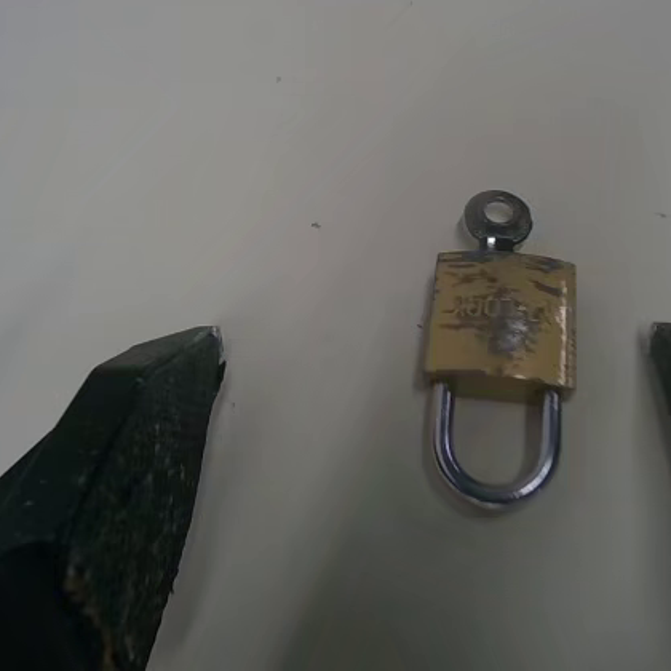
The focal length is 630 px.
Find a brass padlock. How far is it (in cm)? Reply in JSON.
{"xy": [504, 323], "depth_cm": 9.3}
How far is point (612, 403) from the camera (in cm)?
10.0
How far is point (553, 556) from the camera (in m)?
0.088
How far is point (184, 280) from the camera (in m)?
0.115
